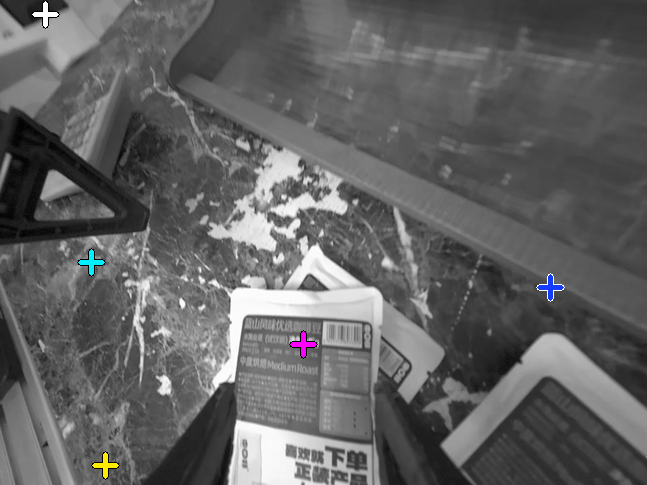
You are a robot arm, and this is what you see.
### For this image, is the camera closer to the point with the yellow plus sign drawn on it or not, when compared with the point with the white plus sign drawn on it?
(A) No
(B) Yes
A

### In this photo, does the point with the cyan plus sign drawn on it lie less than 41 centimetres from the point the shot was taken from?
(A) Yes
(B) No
A

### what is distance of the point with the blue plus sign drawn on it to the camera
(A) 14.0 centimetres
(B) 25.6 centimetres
A

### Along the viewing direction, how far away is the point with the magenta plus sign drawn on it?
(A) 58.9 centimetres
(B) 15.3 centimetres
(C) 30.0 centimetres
B

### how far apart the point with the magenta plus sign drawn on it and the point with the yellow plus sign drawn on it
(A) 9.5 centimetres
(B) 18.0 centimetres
B

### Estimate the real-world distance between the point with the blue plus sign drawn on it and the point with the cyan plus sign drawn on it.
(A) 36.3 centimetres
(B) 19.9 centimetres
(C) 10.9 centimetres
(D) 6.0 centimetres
A

